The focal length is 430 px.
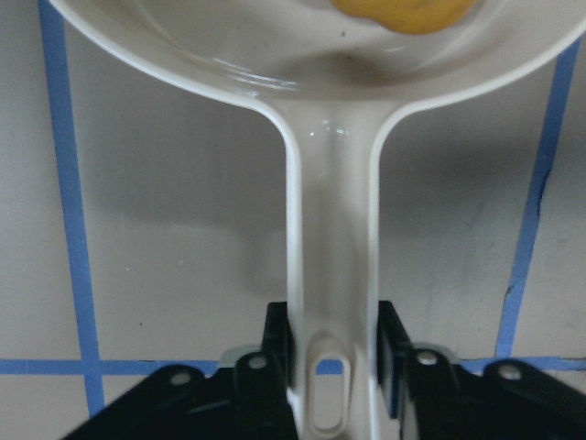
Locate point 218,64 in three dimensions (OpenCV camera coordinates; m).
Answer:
(-0.036, -0.068, 0.189)

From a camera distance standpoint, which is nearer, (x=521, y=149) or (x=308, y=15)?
(x=308, y=15)

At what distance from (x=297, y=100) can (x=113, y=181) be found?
0.110 meters

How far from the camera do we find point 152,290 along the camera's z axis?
0.746 ft

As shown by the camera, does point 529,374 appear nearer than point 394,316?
Yes

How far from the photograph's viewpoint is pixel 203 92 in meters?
0.139

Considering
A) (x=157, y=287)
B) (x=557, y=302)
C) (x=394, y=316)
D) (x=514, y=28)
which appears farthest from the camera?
(x=557, y=302)

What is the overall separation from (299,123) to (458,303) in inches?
6.07

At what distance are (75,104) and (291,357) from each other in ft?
0.498

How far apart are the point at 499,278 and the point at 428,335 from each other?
0.169ft

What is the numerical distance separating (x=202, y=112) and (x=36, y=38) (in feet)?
0.255

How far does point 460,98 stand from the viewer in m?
0.142

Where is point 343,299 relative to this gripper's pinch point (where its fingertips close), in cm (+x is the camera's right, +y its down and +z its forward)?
(0.4, -1.1, -0.9)

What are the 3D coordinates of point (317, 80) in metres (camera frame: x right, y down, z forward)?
(0.008, -0.063, 0.194)

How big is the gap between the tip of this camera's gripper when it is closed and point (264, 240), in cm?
7.6

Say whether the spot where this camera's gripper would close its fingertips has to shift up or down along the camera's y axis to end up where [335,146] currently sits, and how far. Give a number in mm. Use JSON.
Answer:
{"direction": "up", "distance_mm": 64}

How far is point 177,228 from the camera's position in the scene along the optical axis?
0.717ft

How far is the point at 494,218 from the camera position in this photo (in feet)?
0.753

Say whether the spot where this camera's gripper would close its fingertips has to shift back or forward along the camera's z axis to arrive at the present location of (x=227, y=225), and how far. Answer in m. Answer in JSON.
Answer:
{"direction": "forward", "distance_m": 0.061}

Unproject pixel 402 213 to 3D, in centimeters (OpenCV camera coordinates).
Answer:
(5.3, -0.3, 22.5)

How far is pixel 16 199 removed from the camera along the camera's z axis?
208 millimetres

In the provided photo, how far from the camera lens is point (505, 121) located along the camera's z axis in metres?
0.214

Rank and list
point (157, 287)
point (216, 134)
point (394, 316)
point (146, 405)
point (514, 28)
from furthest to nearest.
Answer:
1. point (157, 287)
2. point (216, 134)
3. point (514, 28)
4. point (394, 316)
5. point (146, 405)

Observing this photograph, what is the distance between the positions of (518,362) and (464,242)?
0.133 meters

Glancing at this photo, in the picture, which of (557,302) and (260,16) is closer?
(260,16)

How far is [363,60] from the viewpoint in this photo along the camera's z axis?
194 mm

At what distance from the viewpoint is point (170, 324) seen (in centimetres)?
23.4
